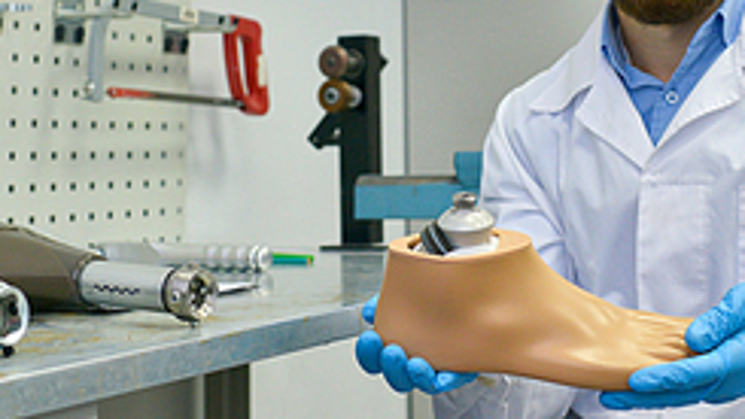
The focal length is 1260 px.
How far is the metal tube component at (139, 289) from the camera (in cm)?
116.4
